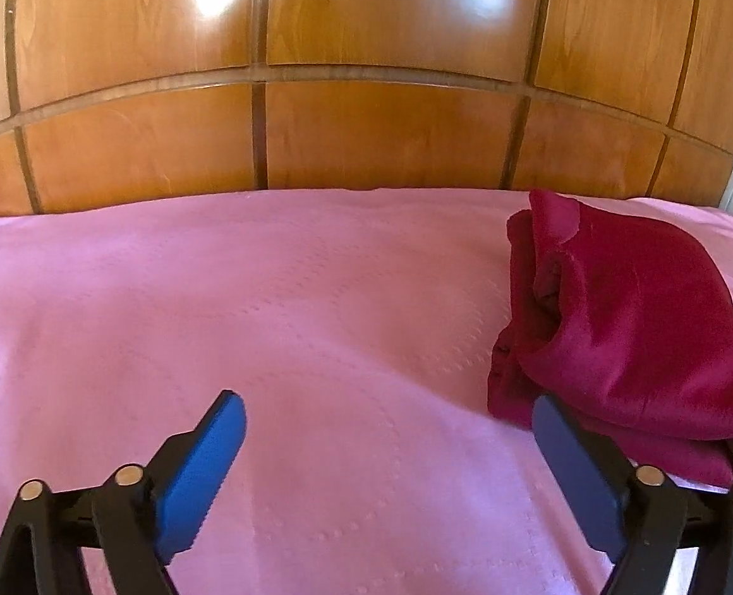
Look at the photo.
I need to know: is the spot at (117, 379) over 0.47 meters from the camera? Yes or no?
No
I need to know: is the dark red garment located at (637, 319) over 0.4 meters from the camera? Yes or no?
No
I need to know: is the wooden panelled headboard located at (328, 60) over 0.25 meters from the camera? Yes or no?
Yes
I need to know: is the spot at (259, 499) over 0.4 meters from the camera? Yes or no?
No
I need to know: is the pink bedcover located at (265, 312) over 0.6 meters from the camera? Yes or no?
No
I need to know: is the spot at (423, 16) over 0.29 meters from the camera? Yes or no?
Yes
